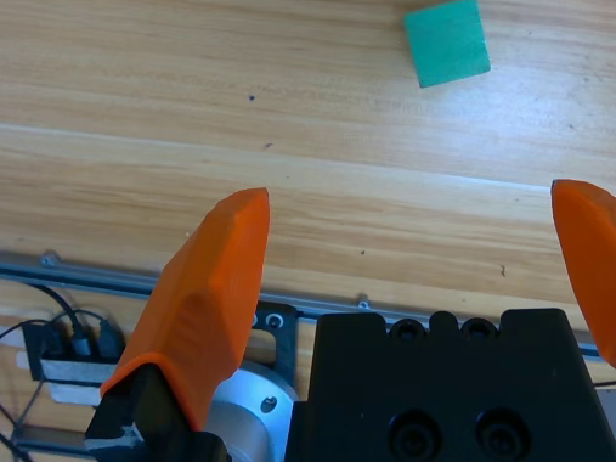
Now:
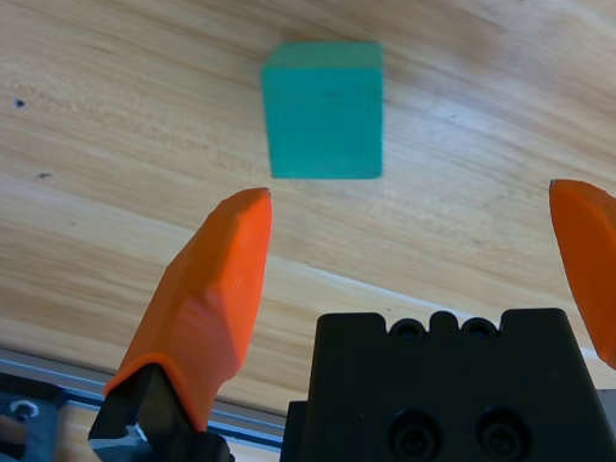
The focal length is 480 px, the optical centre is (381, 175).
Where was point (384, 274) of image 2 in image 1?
[507, 169]
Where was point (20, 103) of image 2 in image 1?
[252, 98]
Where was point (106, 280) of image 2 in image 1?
[312, 217]
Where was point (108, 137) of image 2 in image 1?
[305, 108]
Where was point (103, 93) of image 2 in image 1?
[300, 77]
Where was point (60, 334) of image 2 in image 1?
[284, 270]
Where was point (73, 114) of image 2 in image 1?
[283, 97]
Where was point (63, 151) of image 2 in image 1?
[279, 124]
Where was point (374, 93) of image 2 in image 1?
[473, 13]
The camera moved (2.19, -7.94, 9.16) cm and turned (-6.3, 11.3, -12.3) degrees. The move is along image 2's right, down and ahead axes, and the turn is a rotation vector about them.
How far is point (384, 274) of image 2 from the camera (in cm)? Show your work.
Match in image 1: (507, 169)
Lens distortion: small
Without the rotation = (507, 169) rotated by (6.3, -11.3, 12.3) degrees = (415, 134)
Parallax in y = 134 - 274 = -140 px
Pixels from centre = 134 - 175 = -41 px
Depth = (focal length * move down - pixels from centre * move ahead) / parallax = (480 * (-7.94) - (-41) * 9.16) / (-140) = (-3811.2 - (-375.56)) / (-140) = -3435.64 / (-140) = 24.5 cm
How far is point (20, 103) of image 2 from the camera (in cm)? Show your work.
Match in image 1: (252, 98)
Lens distortion: too large to triangulate
Depth by eye ≈ 20.0 cm
